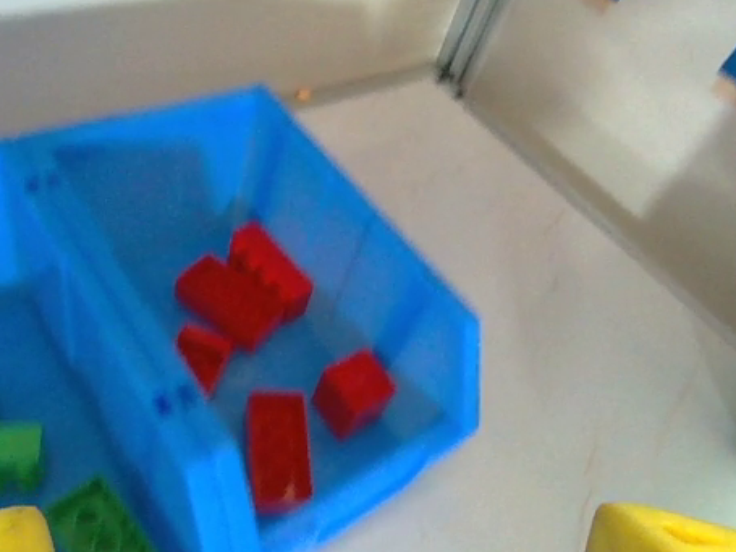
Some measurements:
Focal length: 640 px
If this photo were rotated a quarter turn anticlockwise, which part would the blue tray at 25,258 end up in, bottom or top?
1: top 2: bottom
2
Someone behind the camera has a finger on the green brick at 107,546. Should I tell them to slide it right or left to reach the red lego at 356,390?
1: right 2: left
1
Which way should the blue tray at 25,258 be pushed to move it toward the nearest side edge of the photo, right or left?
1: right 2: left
2
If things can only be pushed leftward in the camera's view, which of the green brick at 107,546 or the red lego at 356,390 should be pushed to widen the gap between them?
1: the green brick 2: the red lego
1
